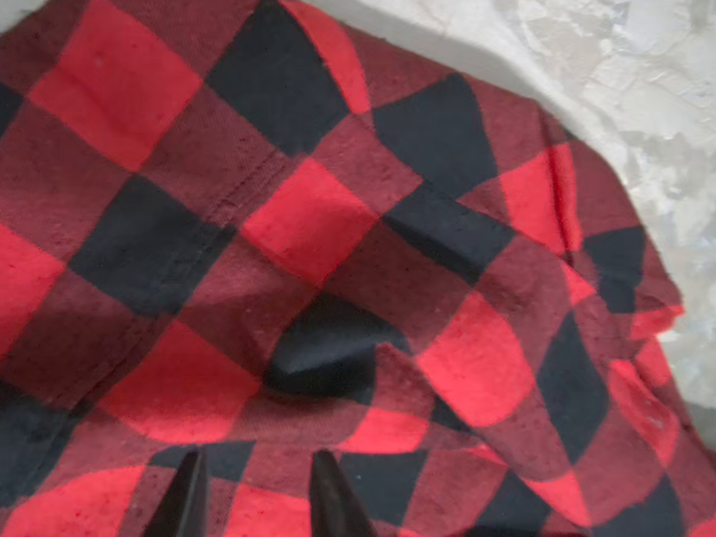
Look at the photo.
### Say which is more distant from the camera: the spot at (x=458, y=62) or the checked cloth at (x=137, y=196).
The spot at (x=458, y=62)

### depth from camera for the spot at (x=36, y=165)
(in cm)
Approximately 10.7 cm

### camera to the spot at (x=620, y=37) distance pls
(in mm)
Approximately 215 mm

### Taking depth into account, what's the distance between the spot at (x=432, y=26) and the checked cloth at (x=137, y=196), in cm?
Approximately 13.0 cm

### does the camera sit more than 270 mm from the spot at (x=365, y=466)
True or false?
False

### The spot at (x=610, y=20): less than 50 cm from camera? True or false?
True

